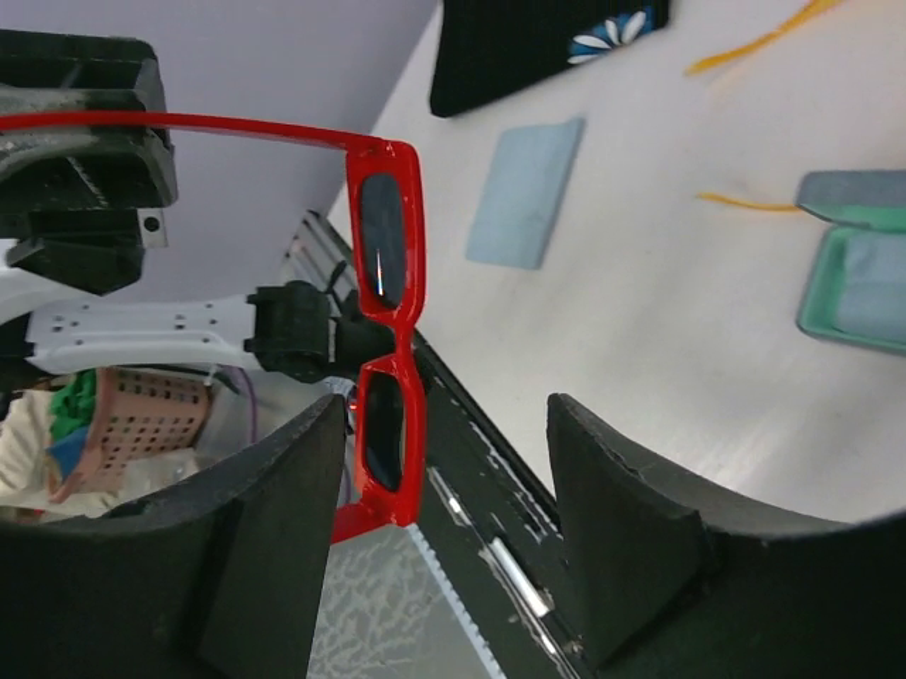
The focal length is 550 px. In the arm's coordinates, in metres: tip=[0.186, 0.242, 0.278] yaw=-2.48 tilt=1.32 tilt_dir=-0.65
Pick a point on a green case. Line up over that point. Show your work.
Green case: at (857, 201)
Spot straight below the gripper: (760, 467)
Offset right in the picture ≈ 0.084 m
Offset up in the picture ≈ 0.108 m
Picture right, in the arm's axes = (cos(yaw), sin(yaw)) = (cos(-2.48), sin(-2.48)) = (-0.789, -0.614)
Picture up, in the arm's axes = (-sin(yaw), cos(yaw)) = (0.614, -0.789)
Move = offset right × picture right + offset up × picture up = 0.084 × (-0.789, -0.614) + 0.108 × (0.614, -0.789) = (0.000, -0.137) m
Goal = tip + move = (0.186, 0.242) + (0.000, -0.137) = (0.186, 0.105) m
Distance to move = √(0.000² + (-0.137)²) = 0.137 m
Already lined up (within 0.02 m)? 0.137 ≥ 0.02, so no
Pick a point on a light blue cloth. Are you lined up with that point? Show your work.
Light blue cloth: at (514, 222)
Spot straight below the gripper: (760, 467)
Offset right in the picture ≈ -0.173 m
Offset up in the picture ≈ 0.236 m
Picture right, in the arm's axes = (cos(yaw), sin(yaw)) = (cos(-2.48), sin(-2.48)) = (-0.789, -0.614)
Picture up, in the arm's axes = (-sin(yaw), cos(yaw)) = (0.614, -0.789)
Move = offset right × picture right + offset up × picture up = -0.173 × (-0.789, -0.614) + 0.236 × (0.614, -0.789) = (0.281, -0.080) m
Goal = tip + move = (0.186, 0.242) + (0.281, -0.080) = (0.467, 0.162) m
Distance to move = √(0.281² + (-0.080)²) = 0.292 m
Lined up (within 0.02 m)? 0.292 ≥ 0.02, so no
